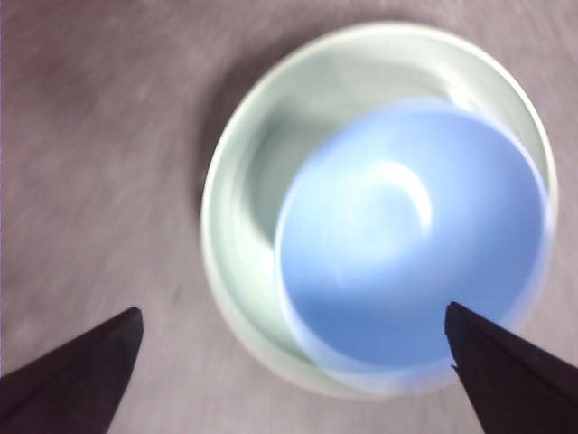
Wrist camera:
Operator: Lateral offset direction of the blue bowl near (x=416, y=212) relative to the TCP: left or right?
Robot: right
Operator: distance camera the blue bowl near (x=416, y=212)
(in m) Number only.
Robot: 0.241
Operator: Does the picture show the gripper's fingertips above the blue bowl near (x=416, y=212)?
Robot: no
